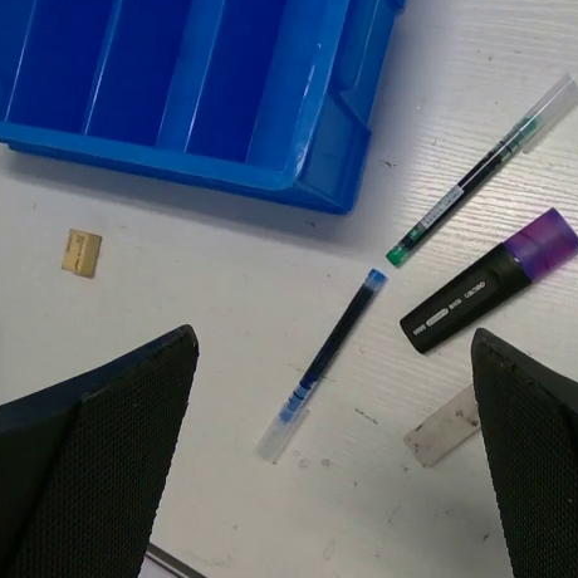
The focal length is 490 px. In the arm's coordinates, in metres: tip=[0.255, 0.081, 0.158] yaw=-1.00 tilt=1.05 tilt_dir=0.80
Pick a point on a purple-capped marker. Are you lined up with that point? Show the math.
Purple-capped marker: at (491, 283)
Spot straight below the gripper: (430, 340)
Offset right in the image ~ 0.035 m
Offset up in the image ~ 0.031 m
Image right, in the arm's axes = (cos(yaw), sin(yaw)) = (cos(-1.00), sin(-1.00)) = (0.540, -0.841)
Image up, in the arm's axes = (-sin(yaw), cos(yaw)) = (0.841, 0.540)
Move = offset right * image right + offset up * image up = 0.035 * (0.540, -0.841) + 0.031 * (0.841, 0.540) = (0.045, -0.013) m
Target = tip + move = (0.255, 0.081) + (0.045, -0.013) = (0.300, 0.068) m
Distance to move = sqrt(0.045**2 + (-0.013)**2) = 0.047 m
Lined up (within 0.02 m)? 0.047 >= 0.02, so no
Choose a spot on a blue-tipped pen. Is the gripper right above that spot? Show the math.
Blue-tipped pen: at (327, 359)
Spot straight below the gripper: (430, 340)
Offset right in the image ~ -0.066 m
Offset up in the image ~ -0.012 m
Image right, in the arm's axes = (cos(yaw), sin(yaw)) = (cos(-1.00), sin(-1.00)) = (0.540, -0.841)
Image up, in the arm's axes = (-sin(yaw), cos(yaw)) = (0.841, 0.540)
Move = offset right * image right + offset up * image up = -0.066 * (0.540, -0.841) + (-0.012) * (0.841, 0.540) = (-0.046, 0.049) m
Target = tip + move = (0.255, 0.081) + (-0.046, 0.049) = (0.209, 0.130) m
Distance to move = sqrt((-0.046)**2 + 0.049**2) = 0.067 m
Lined up (within 0.02 m)? 0.067 >= 0.02, so no
